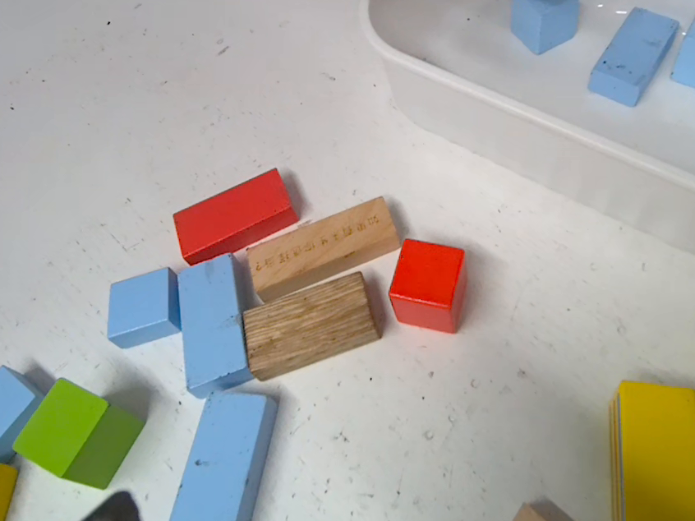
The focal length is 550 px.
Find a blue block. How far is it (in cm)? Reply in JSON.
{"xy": [213, 511], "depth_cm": 22.0}
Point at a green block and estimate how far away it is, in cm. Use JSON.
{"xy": [75, 440], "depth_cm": 22.7}
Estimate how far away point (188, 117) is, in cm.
36.0
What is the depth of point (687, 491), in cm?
19.5
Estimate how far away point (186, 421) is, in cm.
25.6
